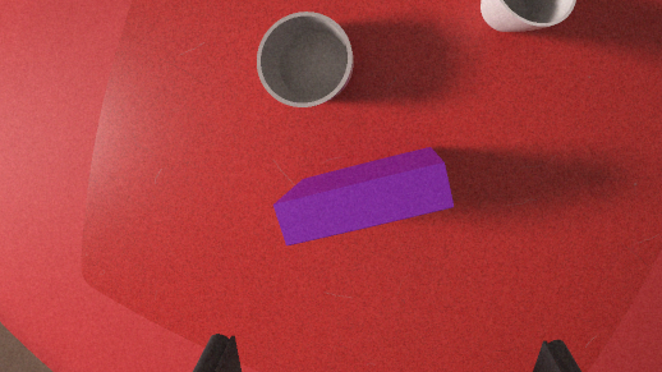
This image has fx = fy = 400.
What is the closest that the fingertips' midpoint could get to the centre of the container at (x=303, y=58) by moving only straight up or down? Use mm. 116 mm.
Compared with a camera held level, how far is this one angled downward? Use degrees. 75 deg.
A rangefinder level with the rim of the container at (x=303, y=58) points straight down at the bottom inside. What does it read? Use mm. 30 mm.
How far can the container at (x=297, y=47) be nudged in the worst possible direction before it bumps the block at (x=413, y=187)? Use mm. 42 mm.
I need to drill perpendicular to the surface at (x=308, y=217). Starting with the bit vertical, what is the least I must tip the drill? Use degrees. 0 deg.
